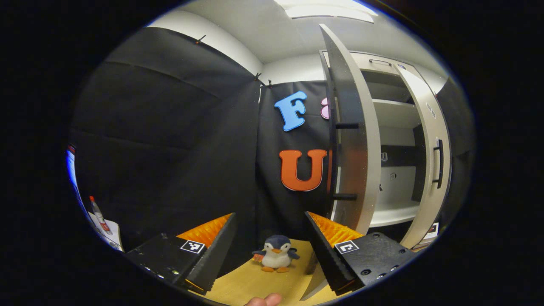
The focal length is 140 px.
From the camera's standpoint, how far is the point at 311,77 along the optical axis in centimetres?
139.4

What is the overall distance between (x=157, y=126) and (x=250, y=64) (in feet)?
5.55

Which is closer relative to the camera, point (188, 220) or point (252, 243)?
point (188, 220)

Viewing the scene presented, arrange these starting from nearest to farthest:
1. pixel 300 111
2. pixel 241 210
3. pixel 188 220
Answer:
pixel 188 220 < pixel 241 210 < pixel 300 111

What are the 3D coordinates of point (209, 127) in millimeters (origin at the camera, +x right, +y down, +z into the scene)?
(-316, -154, 631)

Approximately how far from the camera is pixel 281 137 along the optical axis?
1.00 m

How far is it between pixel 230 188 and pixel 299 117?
0.75 m

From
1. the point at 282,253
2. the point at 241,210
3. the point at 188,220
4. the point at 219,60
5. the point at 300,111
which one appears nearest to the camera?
the point at 282,253

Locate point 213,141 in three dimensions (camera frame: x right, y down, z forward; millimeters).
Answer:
(-300, -74, 660)

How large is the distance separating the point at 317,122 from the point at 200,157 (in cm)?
80.2

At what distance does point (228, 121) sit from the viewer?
2.441 ft

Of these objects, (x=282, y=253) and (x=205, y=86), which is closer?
(x=282, y=253)

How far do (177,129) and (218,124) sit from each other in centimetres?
25.0

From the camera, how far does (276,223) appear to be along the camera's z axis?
93.1cm

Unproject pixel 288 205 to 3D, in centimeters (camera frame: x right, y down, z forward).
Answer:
(12.0, 41.6, 91.4)

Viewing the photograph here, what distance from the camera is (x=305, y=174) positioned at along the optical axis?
3.008 ft

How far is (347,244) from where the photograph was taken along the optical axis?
0.06 m

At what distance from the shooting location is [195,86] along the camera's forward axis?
19.80 inches

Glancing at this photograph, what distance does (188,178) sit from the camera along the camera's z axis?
52.8 centimetres

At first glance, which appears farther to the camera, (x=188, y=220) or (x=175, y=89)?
(x=188, y=220)

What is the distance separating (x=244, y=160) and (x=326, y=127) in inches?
24.63

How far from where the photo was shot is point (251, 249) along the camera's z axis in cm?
84.8

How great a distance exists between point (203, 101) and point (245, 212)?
825 millimetres
